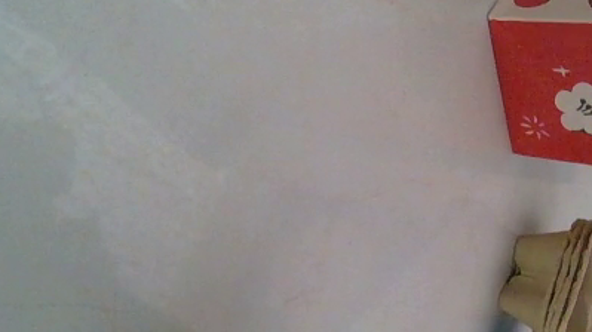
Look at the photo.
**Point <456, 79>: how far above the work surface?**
0.0 centimeters

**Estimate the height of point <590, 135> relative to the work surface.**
5.5 centimeters

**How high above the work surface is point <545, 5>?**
2.9 centimeters

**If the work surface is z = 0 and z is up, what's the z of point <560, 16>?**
4.0 centimeters

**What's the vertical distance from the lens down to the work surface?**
15.2 centimeters

